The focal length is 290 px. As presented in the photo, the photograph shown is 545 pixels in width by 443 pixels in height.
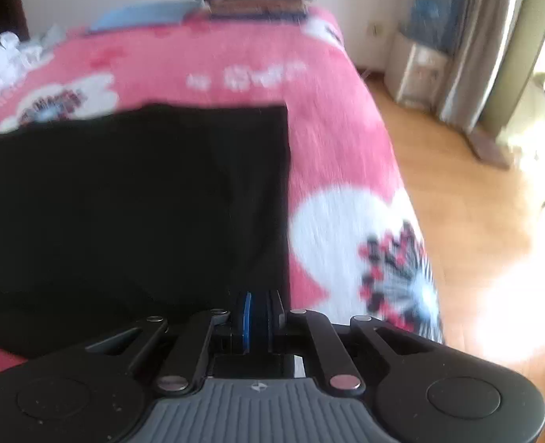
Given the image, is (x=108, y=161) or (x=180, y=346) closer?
(x=180, y=346)

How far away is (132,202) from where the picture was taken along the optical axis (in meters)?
0.22

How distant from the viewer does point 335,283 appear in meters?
0.20

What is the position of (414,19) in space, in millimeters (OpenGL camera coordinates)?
(722, 1012, -1094)

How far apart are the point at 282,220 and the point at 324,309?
0.07 meters

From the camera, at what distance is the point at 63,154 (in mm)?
261

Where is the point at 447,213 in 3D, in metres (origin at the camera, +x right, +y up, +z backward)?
(0.646, 0.031, -0.952)

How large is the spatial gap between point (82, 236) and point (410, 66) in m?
1.56

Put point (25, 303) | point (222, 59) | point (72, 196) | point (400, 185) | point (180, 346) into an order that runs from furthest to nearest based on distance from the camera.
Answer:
1. point (222, 59)
2. point (400, 185)
3. point (72, 196)
4. point (25, 303)
5. point (180, 346)

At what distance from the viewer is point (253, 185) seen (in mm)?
242

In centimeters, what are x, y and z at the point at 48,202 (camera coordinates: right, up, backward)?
(-21.1, 1.9, -22.1)

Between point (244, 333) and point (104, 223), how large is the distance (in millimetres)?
177

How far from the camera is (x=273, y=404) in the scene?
0.161 ft

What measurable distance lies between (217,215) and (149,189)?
0.07 meters

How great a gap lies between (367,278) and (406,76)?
1.48 metres

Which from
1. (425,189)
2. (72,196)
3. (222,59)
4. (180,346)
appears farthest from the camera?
(425,189)

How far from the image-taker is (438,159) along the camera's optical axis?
114.9cm

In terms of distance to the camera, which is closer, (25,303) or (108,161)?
(25,303)

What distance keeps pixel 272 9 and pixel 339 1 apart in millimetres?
1000

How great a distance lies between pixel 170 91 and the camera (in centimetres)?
34.5

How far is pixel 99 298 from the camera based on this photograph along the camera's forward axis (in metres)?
0.17

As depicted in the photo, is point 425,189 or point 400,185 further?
point 425,189

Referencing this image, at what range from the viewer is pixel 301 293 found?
0.20m
